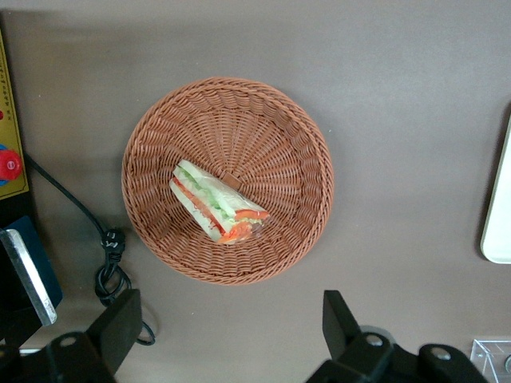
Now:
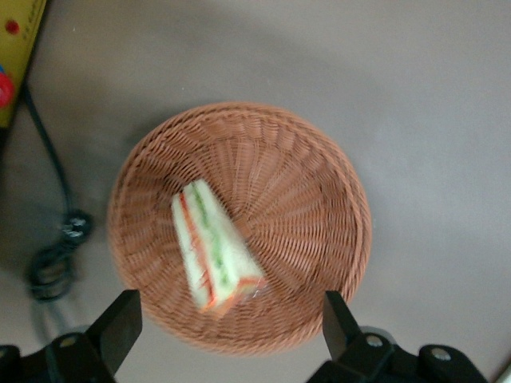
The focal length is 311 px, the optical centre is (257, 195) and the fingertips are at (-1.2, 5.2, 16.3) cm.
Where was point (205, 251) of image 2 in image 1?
[205, 205]
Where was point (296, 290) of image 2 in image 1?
[294, 211]
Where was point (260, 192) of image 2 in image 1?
[230, 149]
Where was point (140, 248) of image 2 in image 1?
[163, 233]
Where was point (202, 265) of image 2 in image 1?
[208, 215]
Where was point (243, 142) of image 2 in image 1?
[199, 116]
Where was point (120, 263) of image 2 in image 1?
[153, 249]
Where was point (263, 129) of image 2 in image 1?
[207, 98]
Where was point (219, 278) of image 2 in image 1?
[222, 216]
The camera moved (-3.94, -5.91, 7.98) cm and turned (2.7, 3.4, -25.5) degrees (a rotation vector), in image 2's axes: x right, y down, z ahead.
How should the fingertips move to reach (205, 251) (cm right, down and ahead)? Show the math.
Match in image 1: (205, 205)
Lens distortion: small
Without the rotation = (205, 205) rotated by (-2.7, -3.4, 25.5) degrees = (184, 192)
Parallax in y = 192 - 251 = -59 px
Pixels from centre = 192 - 195 = -3 px
Depth = (focal length * move down - pixels from centre * move ahead) / parallax = (311 * (-5.91) - (-3) * 7.98) / (-59) = (-1838.01 - (-23.94)) / (-59) = -1814.07 / (-59) = 30.7 cm
Right of the camera = (x - centre x) * depth / focal length = (205 - 257) * 30.7 / 311 = -5.1 cm
Down from the camera = (y - centre y) * depth / focal length = (251 - 195) * 30.7 / 311 = 5.5 cm
From the fingertips = (right, down, depth) - fingertips = (-5.1, 5.5, 30.7) - (-1.2, 5.2, 16.3) = (-3.9, 0.3, 14.4) cm
Between the fingers? no
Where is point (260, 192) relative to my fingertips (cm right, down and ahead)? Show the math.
Match in image 1: (230, 149)
Lens distortion: small
Without the rotation = (230, 149) rotated by (-2.7, -3.4, 25.5) degrees = (231, 152)
Parallax in y = 152 - 192 = -40 px
Pixels from centre = 152 - 195 = -43 px
Depth = (focal length * move down - pixels from centre * move ahead) / parallax = (311 * (-5.91) - (-43) * 7.98) / (-40) = (-1838.01 - (-343.14)) / (-40) = -1494.87 / (-40) = 37.4 cm
Right of the camera = (x - centre x) * depth / focal length = (260 - 257) * 37.4 / 311 = 0.4 cm
Down from the camera = (y - centre y) * depth / focal length = (192 - 195) * 37.4 / 311 = -0.4 cm
From the fingertips = (right, down, depth) - fingertips = (0.4, -0.4, 37.4) - (-1.2, 5.2, 16.3) = (1.6, -5.6, 21.1) cm
Between the fingers? no
